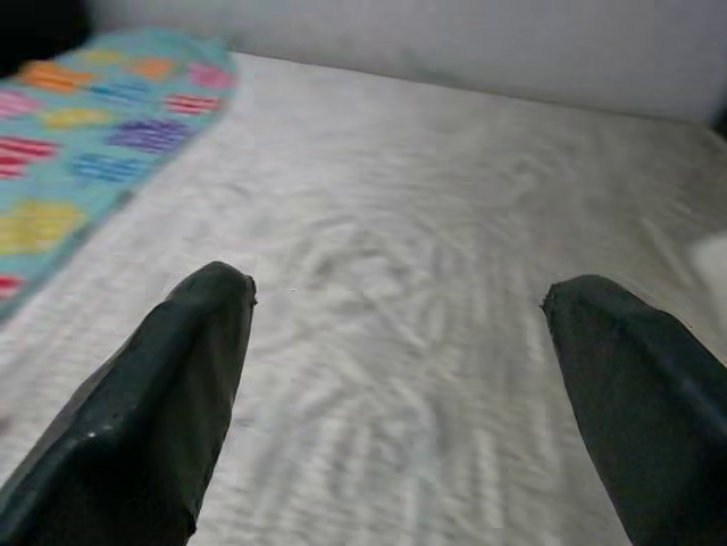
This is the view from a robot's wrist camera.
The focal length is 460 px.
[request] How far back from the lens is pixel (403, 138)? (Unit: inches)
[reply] 40.2 inches
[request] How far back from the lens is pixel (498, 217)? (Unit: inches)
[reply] 32.1 inches
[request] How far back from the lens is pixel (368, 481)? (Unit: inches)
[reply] 17.3 inches
